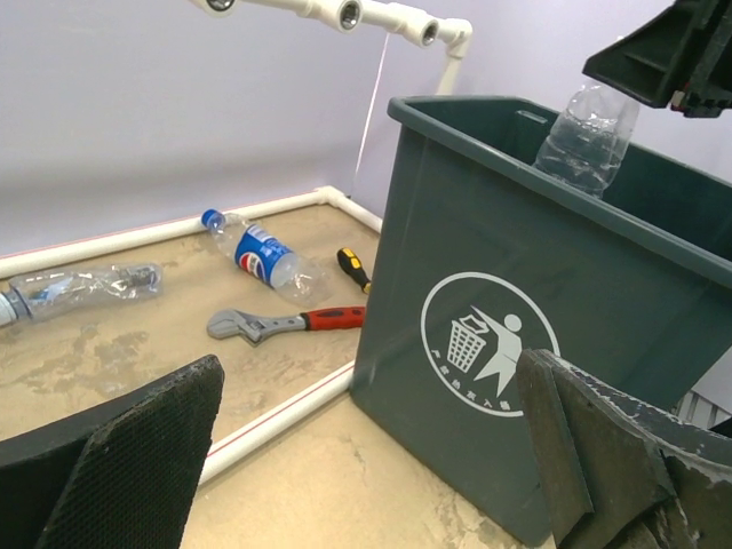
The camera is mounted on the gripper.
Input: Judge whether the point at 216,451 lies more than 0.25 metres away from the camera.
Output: yes
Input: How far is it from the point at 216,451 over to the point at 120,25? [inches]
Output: 19.3 inches
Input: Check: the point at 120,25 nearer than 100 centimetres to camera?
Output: yes
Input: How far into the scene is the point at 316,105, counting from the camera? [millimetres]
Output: 887 millimetres
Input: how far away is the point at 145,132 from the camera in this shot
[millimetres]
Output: 683 millimetres
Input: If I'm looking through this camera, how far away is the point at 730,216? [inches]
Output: 18.3 inches
